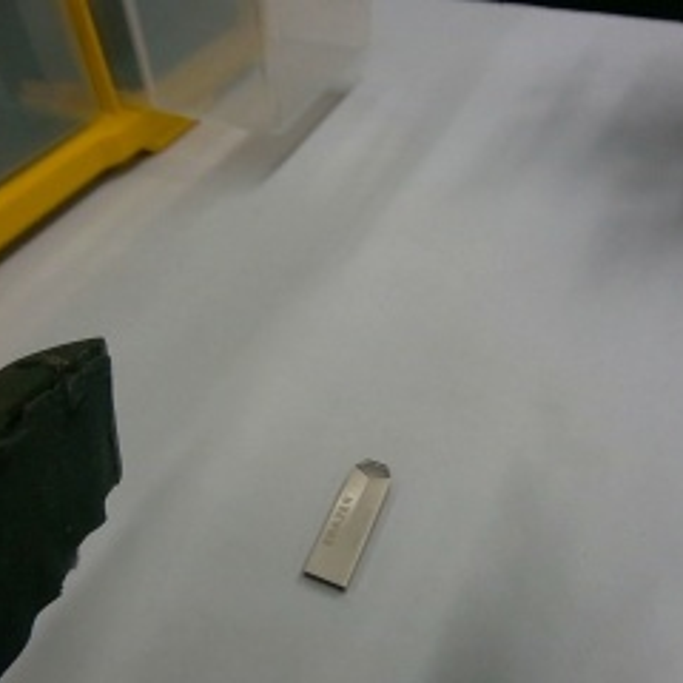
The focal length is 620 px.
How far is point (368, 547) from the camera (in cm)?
16.9
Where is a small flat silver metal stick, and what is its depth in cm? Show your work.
Position in the image: (351, 522)
Edges: (323, 581), (378, 462)
Size in the image = sqrt((378 - 323)**2 + (581 - 462)**2) = 131 px
Actual size ~ 3.8 cm
Distance from the camera = focal length * actual size / size in the image = 620 * 3.8 / 131 = 18.0 cm
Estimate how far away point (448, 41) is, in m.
0.408
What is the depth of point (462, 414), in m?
0.199
